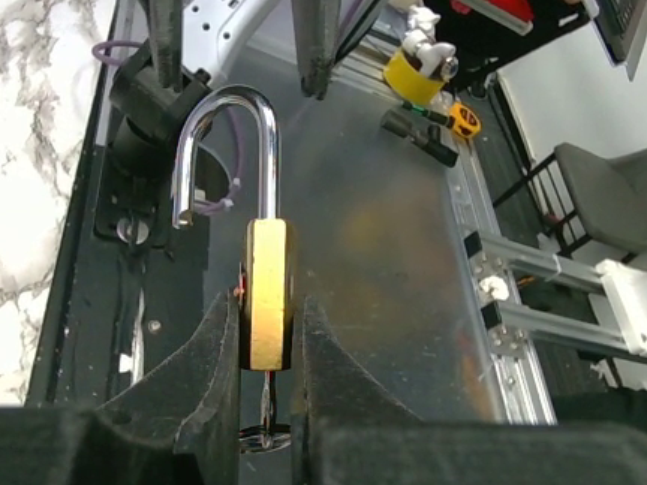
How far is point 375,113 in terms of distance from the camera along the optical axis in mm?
888

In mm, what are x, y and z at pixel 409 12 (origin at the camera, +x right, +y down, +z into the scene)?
(160, -430, 1095)

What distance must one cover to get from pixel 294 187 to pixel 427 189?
0.24 m

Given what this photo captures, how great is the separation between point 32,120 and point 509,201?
7.596ft

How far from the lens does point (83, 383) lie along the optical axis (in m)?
0.46

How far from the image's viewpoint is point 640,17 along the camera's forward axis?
2.067 ft

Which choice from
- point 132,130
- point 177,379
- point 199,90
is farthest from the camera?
point 132,130

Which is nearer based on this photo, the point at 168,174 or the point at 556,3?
the point at 168,174

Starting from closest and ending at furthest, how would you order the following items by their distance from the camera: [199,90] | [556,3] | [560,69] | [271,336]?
[271,336], [199,90], [556,3], [560,69]

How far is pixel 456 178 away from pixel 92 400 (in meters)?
0.63

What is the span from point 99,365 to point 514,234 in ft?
7.32

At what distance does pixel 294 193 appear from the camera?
27.77 inches

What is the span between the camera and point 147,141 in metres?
0.54

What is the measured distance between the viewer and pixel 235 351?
111 millimetres

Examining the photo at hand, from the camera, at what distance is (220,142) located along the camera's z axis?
0.69m

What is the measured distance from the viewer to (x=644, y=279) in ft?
2.97

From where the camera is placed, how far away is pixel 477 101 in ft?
9.68

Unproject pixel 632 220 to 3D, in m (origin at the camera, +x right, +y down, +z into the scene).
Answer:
(1.100, -0.078, 2.124)

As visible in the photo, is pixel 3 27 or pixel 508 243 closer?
pixel 3 27

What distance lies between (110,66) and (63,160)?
0.512 feet

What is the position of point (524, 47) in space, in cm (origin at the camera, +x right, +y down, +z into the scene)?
(51.7, -50.2, 151.6)

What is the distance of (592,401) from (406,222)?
393mm

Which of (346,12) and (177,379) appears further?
(346,12)
